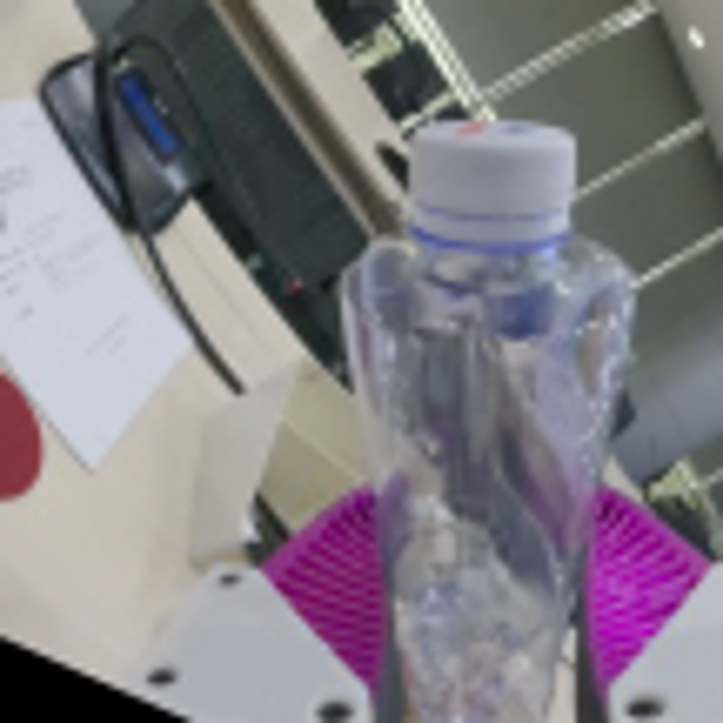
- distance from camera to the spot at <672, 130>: 4.88 meters
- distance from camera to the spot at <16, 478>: 0.32 meters
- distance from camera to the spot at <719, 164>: 5.02 meters
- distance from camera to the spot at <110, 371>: 0.44 meters
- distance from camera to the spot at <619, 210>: 5.45 meters
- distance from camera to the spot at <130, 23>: 1.68 meters
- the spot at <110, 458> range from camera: 0.41 meters
